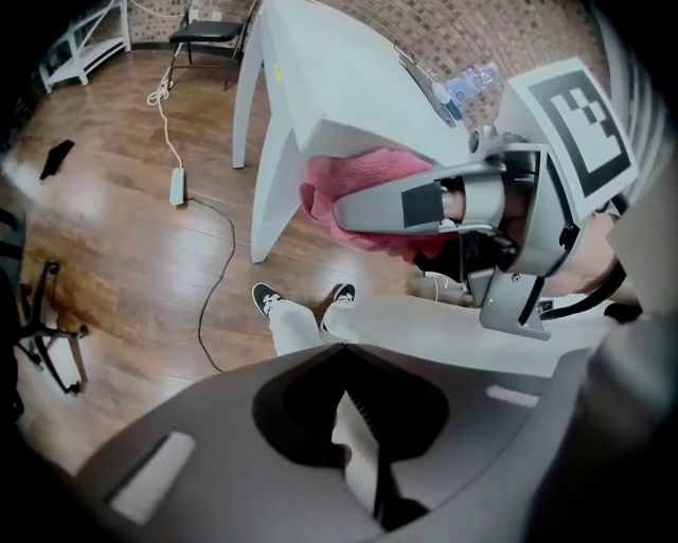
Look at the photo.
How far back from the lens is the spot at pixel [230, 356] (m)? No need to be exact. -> That's 0.57 m.
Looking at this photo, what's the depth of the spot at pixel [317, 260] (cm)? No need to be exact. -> Maybe 85 cm.
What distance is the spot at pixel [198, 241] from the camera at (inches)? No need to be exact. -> Around 21 in.
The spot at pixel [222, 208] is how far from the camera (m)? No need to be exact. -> The depth is 0.61 m.
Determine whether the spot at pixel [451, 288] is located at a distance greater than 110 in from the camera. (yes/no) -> no
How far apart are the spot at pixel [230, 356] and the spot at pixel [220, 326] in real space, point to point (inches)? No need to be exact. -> About 6 in, straight-line.
